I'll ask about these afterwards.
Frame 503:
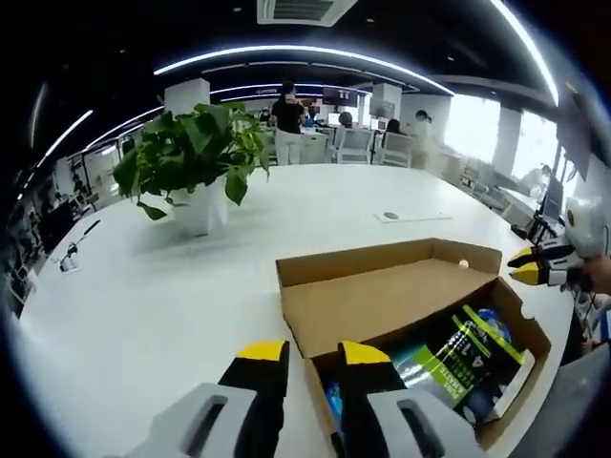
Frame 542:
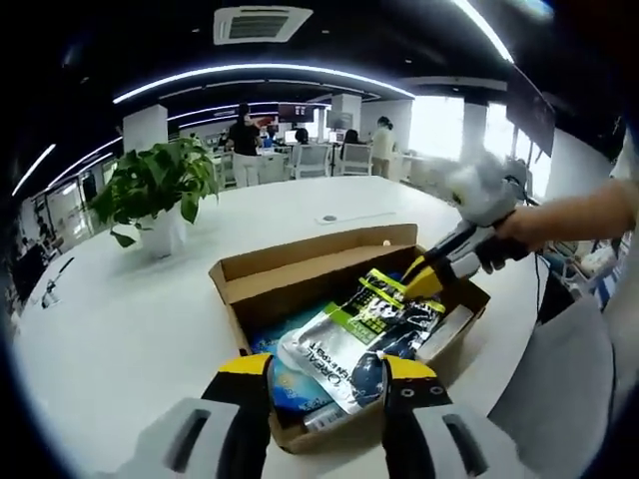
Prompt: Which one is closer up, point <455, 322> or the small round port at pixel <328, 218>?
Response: Point <455, 322>

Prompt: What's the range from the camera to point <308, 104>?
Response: 265.3 centimeters

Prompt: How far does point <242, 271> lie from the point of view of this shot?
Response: 34.4 centimeters

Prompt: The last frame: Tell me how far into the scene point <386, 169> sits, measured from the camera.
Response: 345.4 centimeters

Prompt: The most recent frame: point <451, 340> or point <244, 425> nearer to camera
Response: Point <244, 425>

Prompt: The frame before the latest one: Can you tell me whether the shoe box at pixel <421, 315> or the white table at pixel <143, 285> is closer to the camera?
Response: The shoe box

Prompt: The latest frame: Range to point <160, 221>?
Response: 37.2 centimeters

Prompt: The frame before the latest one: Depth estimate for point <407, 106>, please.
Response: 436.0 centimeters

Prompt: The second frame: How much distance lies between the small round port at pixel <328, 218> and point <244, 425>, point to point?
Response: 61.3 centimeters

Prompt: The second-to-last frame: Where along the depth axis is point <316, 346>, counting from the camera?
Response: 14.4 centimeters

